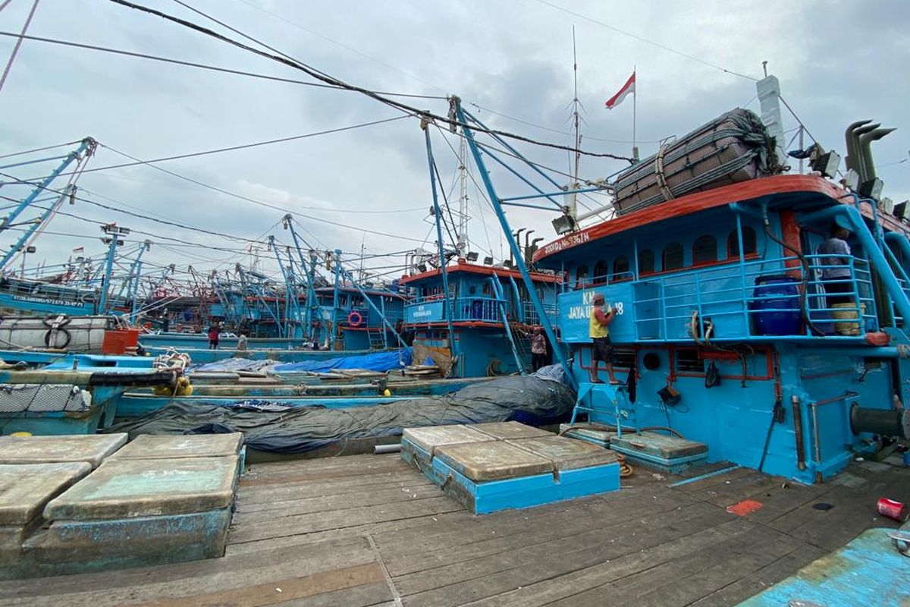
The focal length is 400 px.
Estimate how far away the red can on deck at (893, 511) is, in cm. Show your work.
Opposite edges: (876, 503), (909, 515)
Actual size ≈ 43.7 cm
Apparent size = sqrt((909 - 876)^2 + (515 - 503)^2) = 35 px
Distance from the camera = focal length * actual size / apparent size = 400 * 43.7 / 35 = 499.4 cm
